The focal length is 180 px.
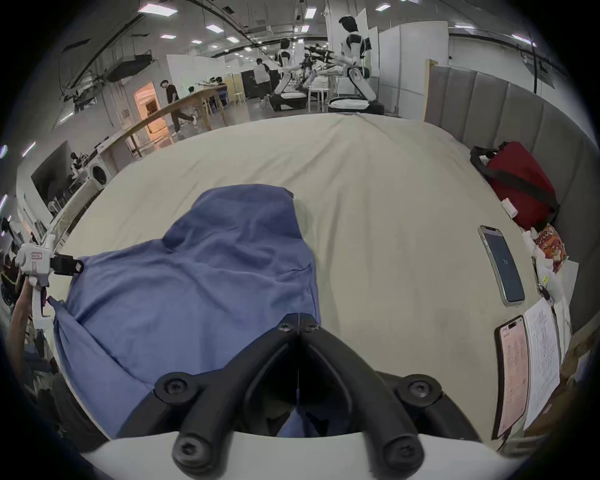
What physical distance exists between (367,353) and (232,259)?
17.6cm

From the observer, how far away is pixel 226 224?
22.4 centimetres

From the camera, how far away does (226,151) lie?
1.532 feet

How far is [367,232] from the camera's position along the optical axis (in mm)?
216

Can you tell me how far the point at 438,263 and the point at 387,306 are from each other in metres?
0.10

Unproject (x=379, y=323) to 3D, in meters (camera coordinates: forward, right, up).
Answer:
(0.146, 0.076, -0.079)

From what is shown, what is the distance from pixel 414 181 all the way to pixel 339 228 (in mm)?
206

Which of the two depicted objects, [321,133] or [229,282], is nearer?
[229,282]

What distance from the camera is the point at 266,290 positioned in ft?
0.53

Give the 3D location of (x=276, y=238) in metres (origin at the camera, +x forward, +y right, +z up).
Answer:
(0.216, -0.029, 0.002)

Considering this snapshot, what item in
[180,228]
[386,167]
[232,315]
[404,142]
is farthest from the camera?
[404,142]

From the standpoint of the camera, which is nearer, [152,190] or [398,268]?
[398,268]

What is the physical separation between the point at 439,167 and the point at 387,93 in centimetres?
331.3

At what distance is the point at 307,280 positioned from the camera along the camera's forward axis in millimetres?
177

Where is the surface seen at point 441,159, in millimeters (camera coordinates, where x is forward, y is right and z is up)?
(351, 385, 221)

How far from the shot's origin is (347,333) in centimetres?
14.5

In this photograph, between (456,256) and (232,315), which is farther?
(456,256)

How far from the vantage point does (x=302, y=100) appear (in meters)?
2.71

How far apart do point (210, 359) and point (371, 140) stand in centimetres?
57.7

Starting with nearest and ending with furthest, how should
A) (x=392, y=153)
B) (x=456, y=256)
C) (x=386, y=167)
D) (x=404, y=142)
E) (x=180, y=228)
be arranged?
(x=456, y=256) → (x=180, y=228) → (x=386, y=167) → (x=392, y=153) → (x=404, y=142)

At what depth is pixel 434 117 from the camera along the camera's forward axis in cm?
55.5

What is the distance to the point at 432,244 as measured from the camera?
194 mm

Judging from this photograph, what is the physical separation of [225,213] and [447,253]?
30.6 cm
